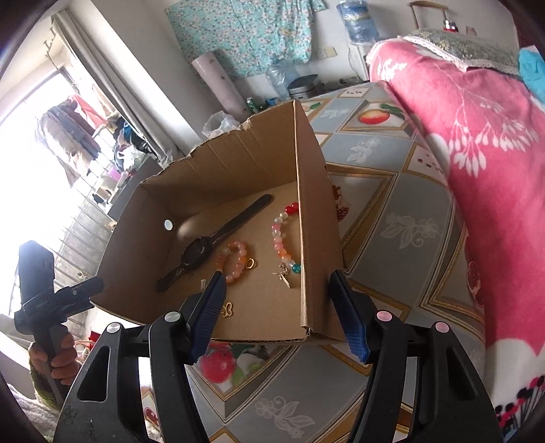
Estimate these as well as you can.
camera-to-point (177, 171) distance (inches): 11.2
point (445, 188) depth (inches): 6.7
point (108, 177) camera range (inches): 48.7
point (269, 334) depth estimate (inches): 7.3
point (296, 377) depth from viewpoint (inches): 5.6
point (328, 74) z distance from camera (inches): 57.3
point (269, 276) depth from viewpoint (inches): 8.8
